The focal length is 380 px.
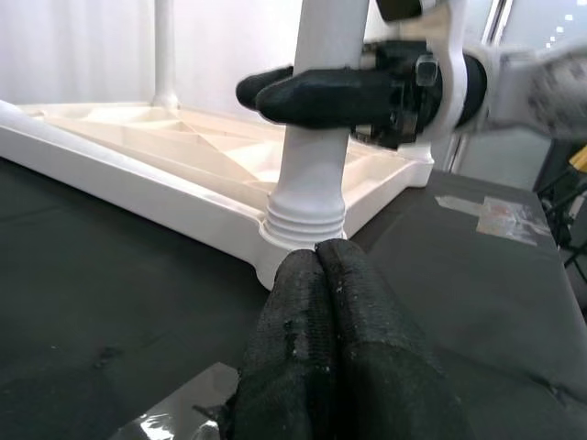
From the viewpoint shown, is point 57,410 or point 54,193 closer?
point 57,410

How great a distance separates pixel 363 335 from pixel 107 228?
0.269 m

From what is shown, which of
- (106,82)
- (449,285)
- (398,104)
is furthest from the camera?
(106,82)

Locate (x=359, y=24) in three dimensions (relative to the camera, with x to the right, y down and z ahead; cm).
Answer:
(3.1, -9.7, 18.0)

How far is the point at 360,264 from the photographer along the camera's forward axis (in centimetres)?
7.7

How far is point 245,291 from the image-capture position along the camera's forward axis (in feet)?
0.758

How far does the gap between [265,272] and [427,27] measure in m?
0.169

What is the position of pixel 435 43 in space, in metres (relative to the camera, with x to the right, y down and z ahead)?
(0.079, -0.102, 0.209)

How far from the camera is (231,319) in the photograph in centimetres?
20.8

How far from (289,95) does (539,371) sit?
19.5cm

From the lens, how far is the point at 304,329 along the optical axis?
0.063m

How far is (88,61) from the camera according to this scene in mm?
681

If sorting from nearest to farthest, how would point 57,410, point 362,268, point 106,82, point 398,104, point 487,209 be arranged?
point 362,268 < point 57,410 < point 398,104 < point 487,209 < point 106,82

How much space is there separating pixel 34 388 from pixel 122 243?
12.6cm

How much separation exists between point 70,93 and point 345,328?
78.3 centimetres

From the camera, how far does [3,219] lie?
0.878 ft

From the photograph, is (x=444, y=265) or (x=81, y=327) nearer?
(x=81, y=327)

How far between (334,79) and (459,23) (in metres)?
0.087

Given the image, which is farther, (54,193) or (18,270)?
(54,193)

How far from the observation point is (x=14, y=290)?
0.212 metres

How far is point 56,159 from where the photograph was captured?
335 mm

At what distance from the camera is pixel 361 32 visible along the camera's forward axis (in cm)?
18.3

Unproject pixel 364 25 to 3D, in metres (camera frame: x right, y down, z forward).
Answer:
(0.034, -0.099, 0.183)
